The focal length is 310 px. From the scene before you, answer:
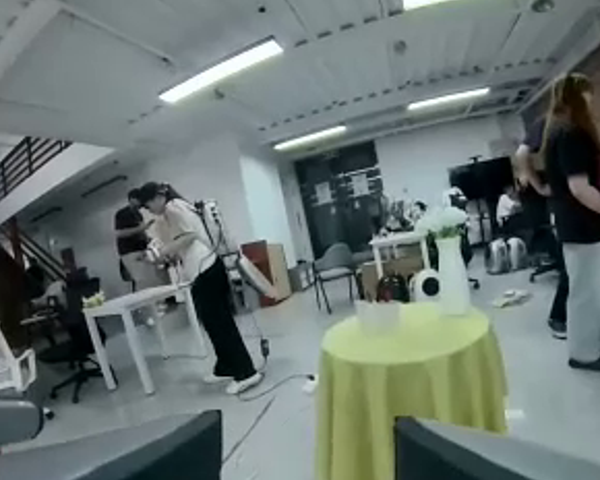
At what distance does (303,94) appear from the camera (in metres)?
4.062

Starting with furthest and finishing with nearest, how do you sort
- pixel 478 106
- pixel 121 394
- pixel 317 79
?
pixel 478 106, pixel 317 79, pixel 121 394

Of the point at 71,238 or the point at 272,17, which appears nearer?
the point at 272,17

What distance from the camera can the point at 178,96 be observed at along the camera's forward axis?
101.70 inches

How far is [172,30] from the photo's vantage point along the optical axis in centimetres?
220.8

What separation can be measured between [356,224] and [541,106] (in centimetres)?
366.0

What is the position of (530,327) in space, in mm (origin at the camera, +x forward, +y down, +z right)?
(1877, 605, 1659)

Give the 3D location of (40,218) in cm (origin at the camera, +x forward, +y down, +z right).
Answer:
(516.2, -51.8, -507.0)

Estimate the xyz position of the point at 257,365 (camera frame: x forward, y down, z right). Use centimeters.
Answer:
(235.9, 99.5, -34.4)

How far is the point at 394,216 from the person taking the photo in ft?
13.193

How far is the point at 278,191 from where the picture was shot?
5360 millimetres

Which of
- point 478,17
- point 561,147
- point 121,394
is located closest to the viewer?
point 561,147

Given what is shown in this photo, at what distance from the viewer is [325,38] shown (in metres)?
2.776

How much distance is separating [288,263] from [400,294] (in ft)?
8.382

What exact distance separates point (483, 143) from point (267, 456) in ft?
17.575

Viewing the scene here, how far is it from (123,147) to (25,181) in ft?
8.733

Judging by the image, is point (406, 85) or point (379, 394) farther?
point (406, 85)

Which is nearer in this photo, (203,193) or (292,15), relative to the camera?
(292,15)

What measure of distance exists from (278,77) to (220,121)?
3.947ft

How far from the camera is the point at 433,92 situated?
4.223 metres

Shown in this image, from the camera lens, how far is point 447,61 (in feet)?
11.749

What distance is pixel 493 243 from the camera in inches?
139.82

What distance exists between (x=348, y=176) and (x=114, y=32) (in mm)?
3825
